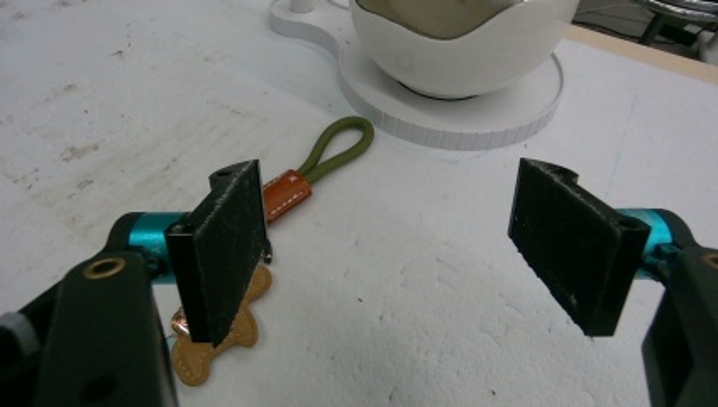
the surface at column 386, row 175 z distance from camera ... 0.224 meters.
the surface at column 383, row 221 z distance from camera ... 0.203 meters.
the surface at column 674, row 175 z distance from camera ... 0.228 meters.
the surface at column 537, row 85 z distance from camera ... 0.262 meters.
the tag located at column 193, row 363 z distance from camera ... 0.151 meters.
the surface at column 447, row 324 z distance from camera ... 0.169 meters.
